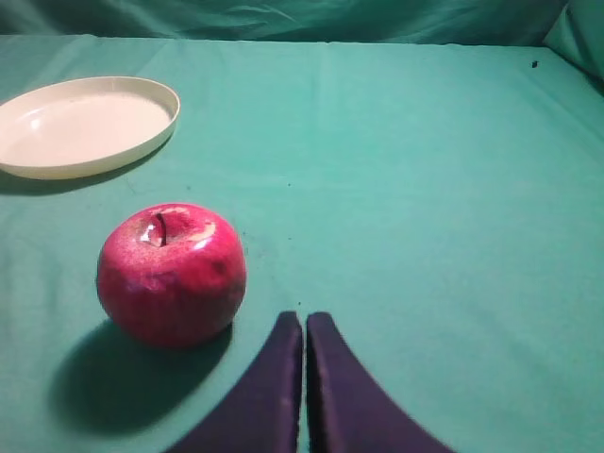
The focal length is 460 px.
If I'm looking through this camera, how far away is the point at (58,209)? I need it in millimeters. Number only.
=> 332
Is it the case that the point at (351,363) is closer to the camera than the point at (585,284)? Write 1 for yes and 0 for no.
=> 1
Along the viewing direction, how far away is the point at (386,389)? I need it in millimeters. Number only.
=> 252
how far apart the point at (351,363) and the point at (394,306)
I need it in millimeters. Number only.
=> 212
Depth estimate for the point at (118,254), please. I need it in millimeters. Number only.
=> 222
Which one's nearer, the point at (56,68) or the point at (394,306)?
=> point at (394,306)
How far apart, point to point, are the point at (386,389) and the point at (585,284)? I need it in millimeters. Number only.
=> 178
